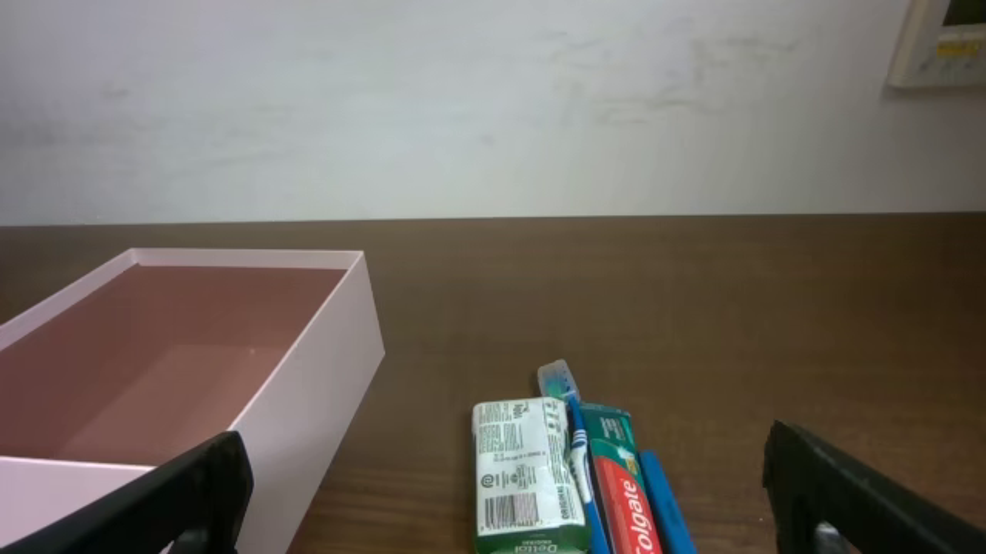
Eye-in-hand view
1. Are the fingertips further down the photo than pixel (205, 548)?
No.
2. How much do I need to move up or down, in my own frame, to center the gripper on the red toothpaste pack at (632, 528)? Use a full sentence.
To line the gripper up with the red toothpaste pack at (632, 528) in its own frame, it must move 14.1 cm down.
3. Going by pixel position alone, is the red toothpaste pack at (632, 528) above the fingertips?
No.
